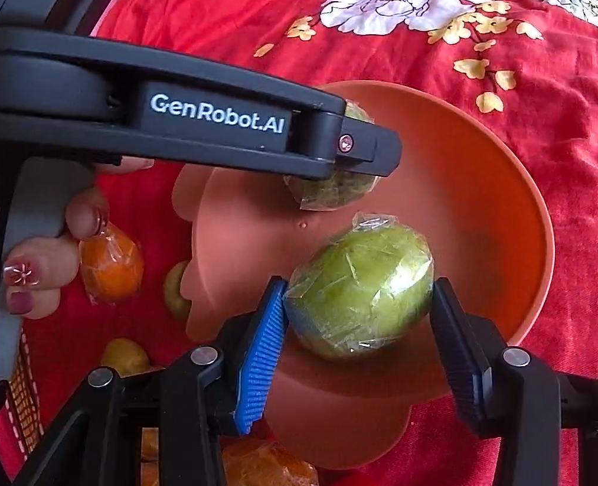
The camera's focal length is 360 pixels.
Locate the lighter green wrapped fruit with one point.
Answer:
(362, 293)
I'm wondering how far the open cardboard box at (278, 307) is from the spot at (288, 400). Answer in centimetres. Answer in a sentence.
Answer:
There isn't an open cardboard box in this view.
